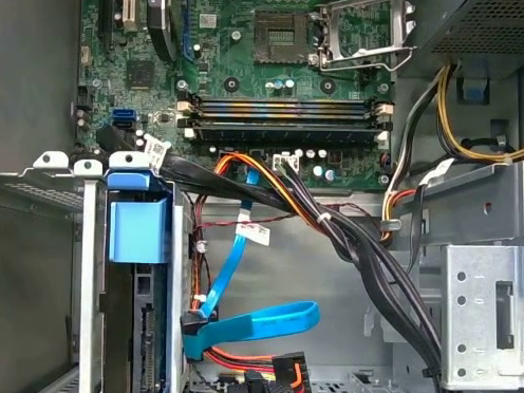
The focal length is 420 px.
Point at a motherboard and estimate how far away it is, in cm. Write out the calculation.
Position in the image: (204, 68)
Opposite edges: (78, 87), (391, 87)
Size in the image = 391 - 78 = 313 px
True size ≈ 24.1 cm
Distance = focal length · true size / size in the image = 420 · 24.1 / 313 = 32.3 cm
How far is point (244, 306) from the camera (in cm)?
33.7
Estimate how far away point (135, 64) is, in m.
0.325
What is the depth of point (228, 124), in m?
0.322
